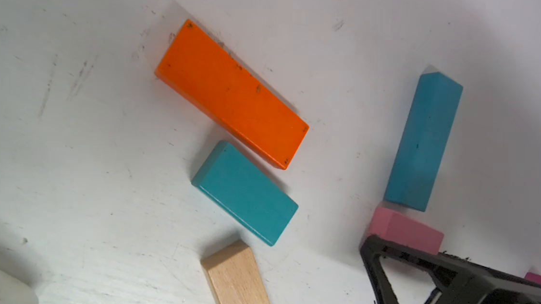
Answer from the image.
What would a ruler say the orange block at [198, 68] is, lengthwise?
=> about 0.088 meters
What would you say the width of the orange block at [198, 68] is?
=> about 0.030 meters
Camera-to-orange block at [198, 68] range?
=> about 0.164 meters
